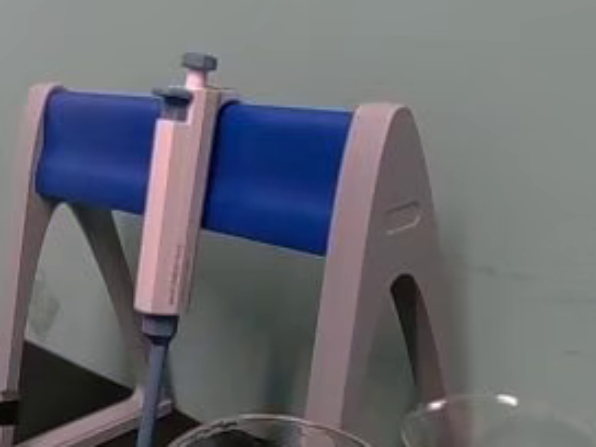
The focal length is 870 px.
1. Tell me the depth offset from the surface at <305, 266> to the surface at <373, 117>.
Approximately -180 millimetres
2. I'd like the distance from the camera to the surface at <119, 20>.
Approximately 647 millimetres
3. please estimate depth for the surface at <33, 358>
Approximately 802 millimetres
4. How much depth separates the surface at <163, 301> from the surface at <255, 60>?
Approximately 117 millimetres
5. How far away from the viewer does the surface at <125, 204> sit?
Approximately 506 millimetres
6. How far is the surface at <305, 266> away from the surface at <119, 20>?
Approximately 238 millimetres
